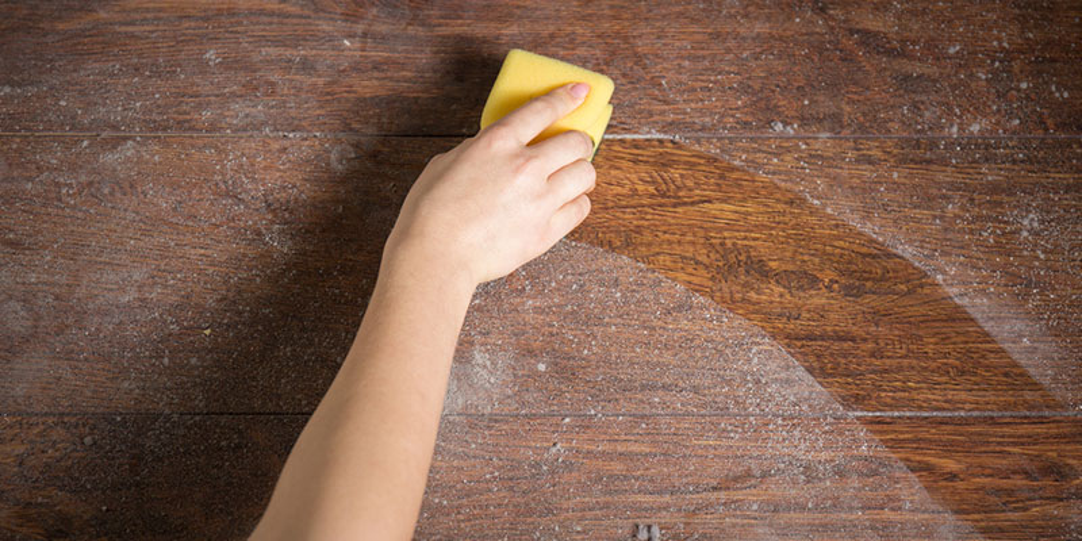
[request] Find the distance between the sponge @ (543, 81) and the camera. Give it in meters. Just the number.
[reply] 0.511
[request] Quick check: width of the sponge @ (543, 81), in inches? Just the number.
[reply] 2.2
